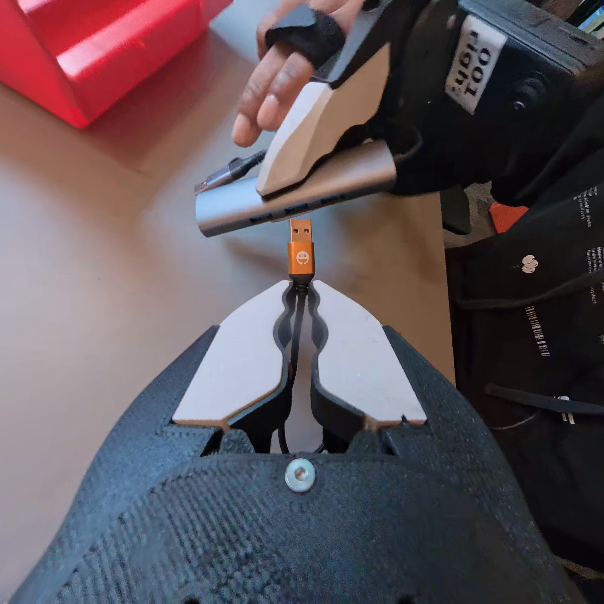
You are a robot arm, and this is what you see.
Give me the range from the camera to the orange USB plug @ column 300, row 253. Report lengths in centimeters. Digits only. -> 14.0
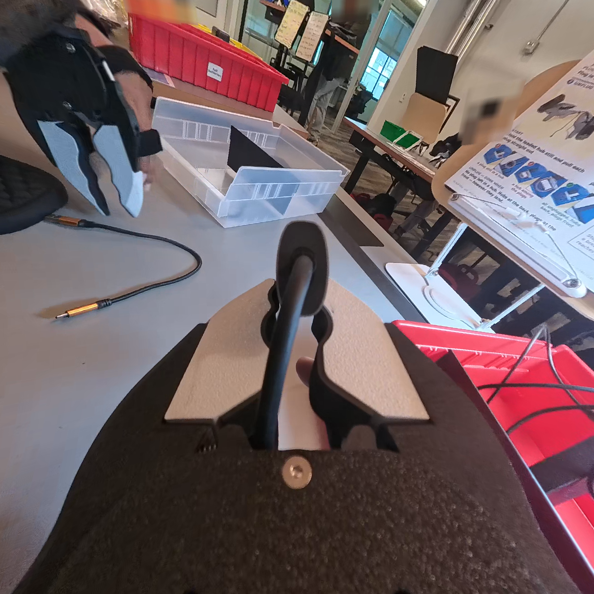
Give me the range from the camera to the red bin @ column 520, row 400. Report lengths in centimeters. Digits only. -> 33.6
